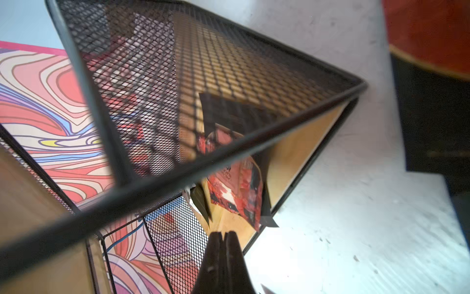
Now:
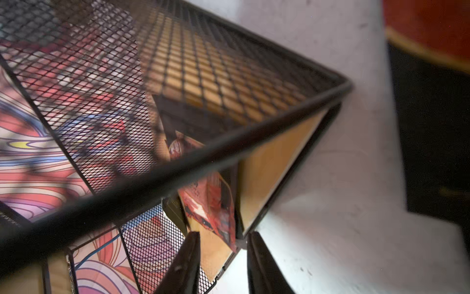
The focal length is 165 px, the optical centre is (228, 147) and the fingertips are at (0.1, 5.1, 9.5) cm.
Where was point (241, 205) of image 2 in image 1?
[268, 185]
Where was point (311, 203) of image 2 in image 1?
[331, 178]
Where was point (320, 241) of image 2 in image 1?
[337, 210]
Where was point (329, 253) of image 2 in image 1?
[345, 220]
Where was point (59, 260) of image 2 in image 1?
[95, 243]
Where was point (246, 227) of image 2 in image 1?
[273, 204]
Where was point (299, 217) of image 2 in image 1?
[320, 192]
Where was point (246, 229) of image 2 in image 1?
[273, 206]
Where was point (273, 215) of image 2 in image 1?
[296, 194]
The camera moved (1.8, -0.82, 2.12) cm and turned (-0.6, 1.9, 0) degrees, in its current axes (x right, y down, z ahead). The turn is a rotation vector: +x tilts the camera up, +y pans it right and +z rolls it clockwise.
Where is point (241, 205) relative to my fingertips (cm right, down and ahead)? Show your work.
Match in image 1: (268, 185)
Lens distortion: small
With the camera's turn undone = (268, 185) rotated by (0.6, -1.9, 0) degrees = (262, 183)
Parallax in y = 183 - 205 = -22 px
Pixels from centre = 183 - 147 = 36 px
Depth = (focal length * move down - pixels from centre * move ahead) / parallax = (165 * (-0.82) - 36 * 2.12) / (-22) = (-135.3 - 76.32) / (-22) = -211.62 / (-22) = 9.6 cm
Right of the camera ≈ 0.8 cm
Down from the camera ≈ 3.1 cm
Offset = (right, down, depth) - fingertips = (0.8, 3.1, 9.6) - (0.1, 5.1, 9.5) = (0.7, -2.0, 0.1) cm
Between the fingers? maybe
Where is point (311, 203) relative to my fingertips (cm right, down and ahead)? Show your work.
Match in image 1: (331, 178)
Lens distortion: small
With the camera's turn undone = (331, 178) rotated by (0.6, -1.9, 0) degrees = (323, 176)
Parallax in y = 176 - 203 = -27 px
Pixels from centre = 176 - 147 = 29 px
Depth = (focal length * move down - pixels from centre * move ahead) / parallax = (165 * (-0.82) - 29 * 2.12) / (-27) = (-135.3 - 61.48) / (-27) = -196.78 / (-27) = 7.3 cm
Right of the camera ≈ 3.7 cm
Down from the camera ≈ 2.3 cm
Offset = (right, down, depth) - fingertips = (3.7, 2.3, 7.3) - (0.1, 5.1, 9.5) = (3.6, -2.8, -2.2) cm
Between the fingers? no
